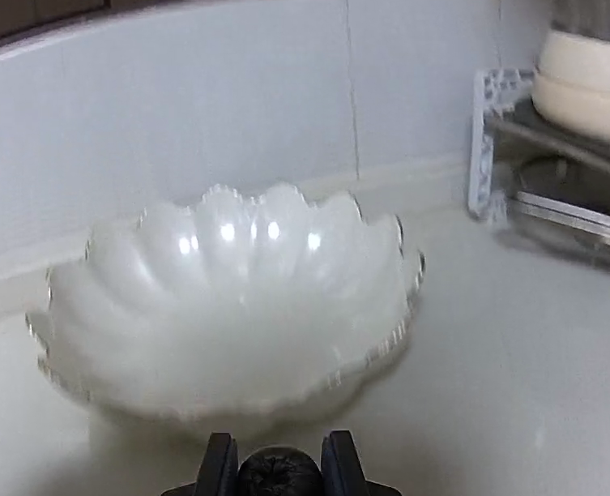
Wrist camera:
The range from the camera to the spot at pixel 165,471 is 11 in.
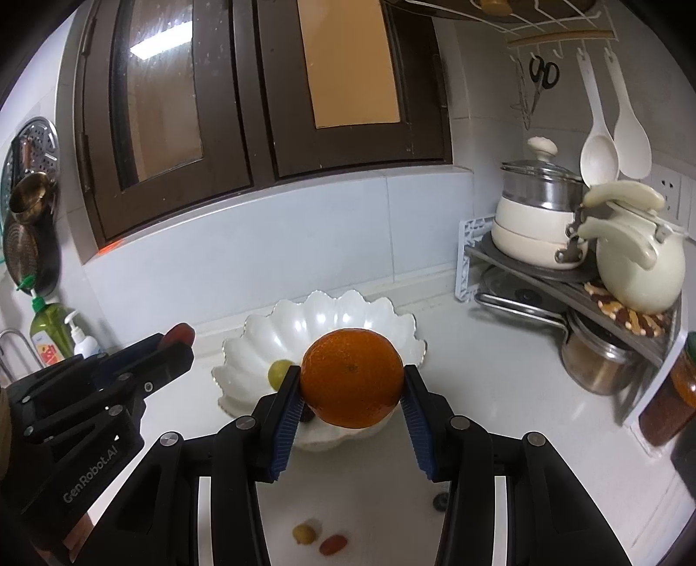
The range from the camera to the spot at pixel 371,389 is 4 in.
